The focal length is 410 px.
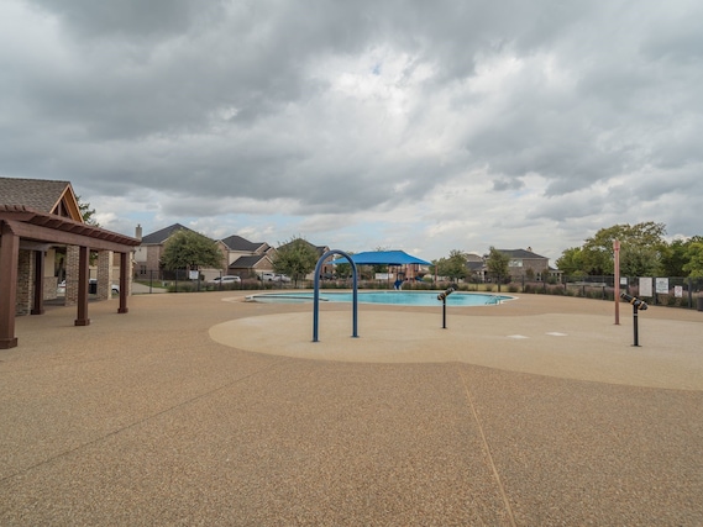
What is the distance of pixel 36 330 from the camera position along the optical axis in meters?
11.5

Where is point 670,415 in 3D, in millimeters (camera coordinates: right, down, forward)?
(3694, 1764, 4769)

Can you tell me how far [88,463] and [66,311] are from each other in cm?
1648

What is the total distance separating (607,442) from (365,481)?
2.48 m

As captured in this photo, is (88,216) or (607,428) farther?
(88,216)

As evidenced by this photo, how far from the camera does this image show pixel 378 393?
5.60 meters

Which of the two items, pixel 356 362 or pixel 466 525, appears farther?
pixel 356 362

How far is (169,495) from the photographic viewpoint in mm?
3025

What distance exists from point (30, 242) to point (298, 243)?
29791 mm

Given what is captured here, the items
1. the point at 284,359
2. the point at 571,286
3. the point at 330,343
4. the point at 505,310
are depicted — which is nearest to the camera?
the point at 284,359

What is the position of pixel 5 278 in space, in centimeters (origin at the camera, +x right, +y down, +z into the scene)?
(-734, 32, 889)

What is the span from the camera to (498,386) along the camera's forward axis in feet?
19.4

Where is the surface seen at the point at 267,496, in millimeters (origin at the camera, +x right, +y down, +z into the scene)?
(-608, 1693, 3011)

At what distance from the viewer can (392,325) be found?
13033 mm

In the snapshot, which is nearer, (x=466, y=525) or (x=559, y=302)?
(x=466, y=525)

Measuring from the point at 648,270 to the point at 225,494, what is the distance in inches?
1731

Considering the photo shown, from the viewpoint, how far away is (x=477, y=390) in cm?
572

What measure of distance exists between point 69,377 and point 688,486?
764cm

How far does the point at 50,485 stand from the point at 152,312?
1457cm

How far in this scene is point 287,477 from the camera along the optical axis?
330cm

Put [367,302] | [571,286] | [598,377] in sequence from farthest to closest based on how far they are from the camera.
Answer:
[571,286] > [367,302] > [598,377]

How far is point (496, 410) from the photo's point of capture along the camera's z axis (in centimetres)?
491

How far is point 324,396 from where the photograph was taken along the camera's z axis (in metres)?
5.44
